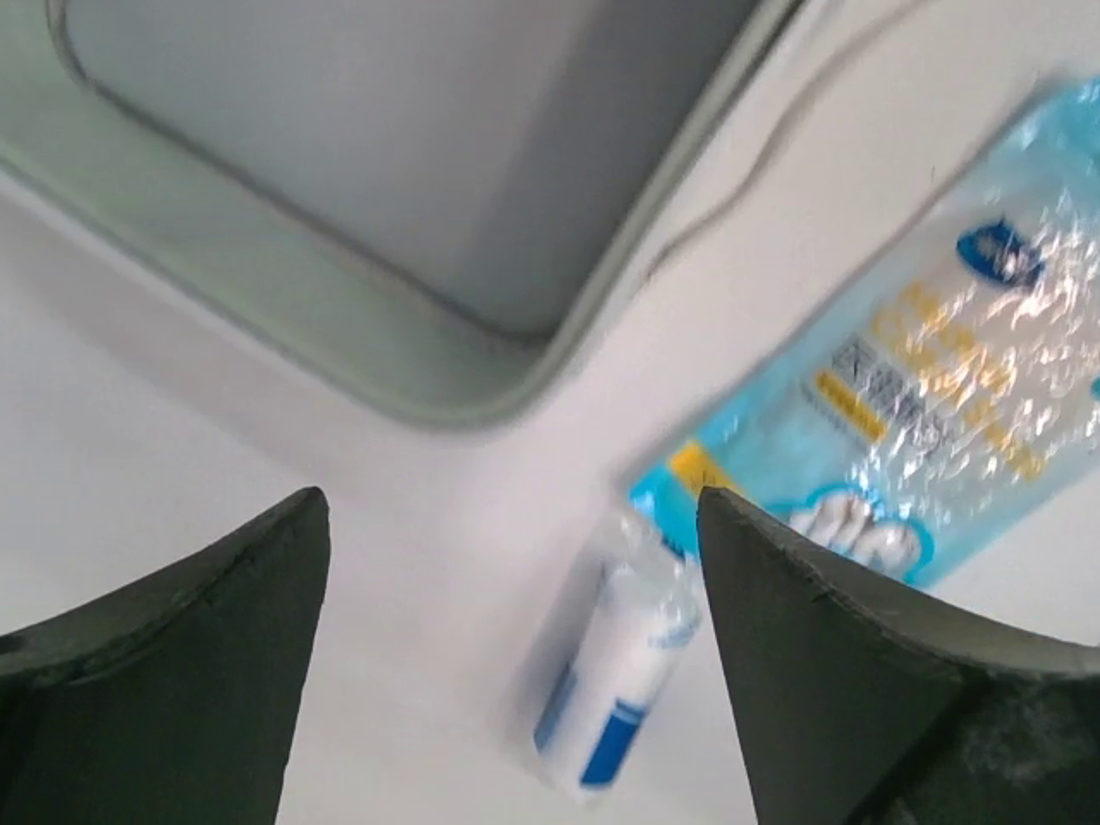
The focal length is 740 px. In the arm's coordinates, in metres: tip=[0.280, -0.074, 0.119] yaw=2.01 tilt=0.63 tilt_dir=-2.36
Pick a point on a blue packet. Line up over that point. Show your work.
Blue packet: at (975, 370)
Where the gripper would land: (593, 379)
Gap right in the image ≈ 0.112 m
Gap up in the image ≈ 0.010 m
Image right, in the arm's axes = (cos(yaw), sin(yaw)) = (cos(2.01), sin(2.01)) = (-0.425, 0.905)
Image up, in the arm's axes = (-sin(yaw), cos(yaw)) = (-0.905, -0.425)
Move = gap right × image right + gap up × image up = 0.112 × (-0.425, 0.905) + 0.010 × (-0.905, -0.425) = (-0.057, 0.097) m
Target = tip + move = (0.280, -0.074) + (-0.057, 0.097) = (0.223, 0.023) m
Distance to move = √((-0.057)² + 0.097²) = 0.113 m
Lined up before moving (within 0.02 m)? 0.113 ≥ 0.02, so no
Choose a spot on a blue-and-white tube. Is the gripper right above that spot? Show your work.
Blue-and-white tube: at (623, 671)
Where the gripper would land: (593, 379)
Gap right in the image ≈ 0.015 m
Gap up in the image ≈ -0.094 m
Image right, in the arm's axes = (cos(yaw), sin(yaw)) = (cos(2.01), sin(2.01)) = (-0.425, 0.905)
Image up, in the arm's axes = (-sin(yaw), cos(yaw)) = (-0.905, -0.425)
Move = gap right × image right + gap up × image up = 0.015 × (-0.425, 0.905) + (-0.094) × (-0.905, -0.425) = (0.079, 0.054) m
Target = tip + move = (0.280, -0.074) + (0.079, 0.054) = (0.359, -0.020) m
Distance to move = √(0.079² + 0.054²) = 0.096 m
Lined up (within 0.02 m)? 0.096 ≥ 0.02, so no
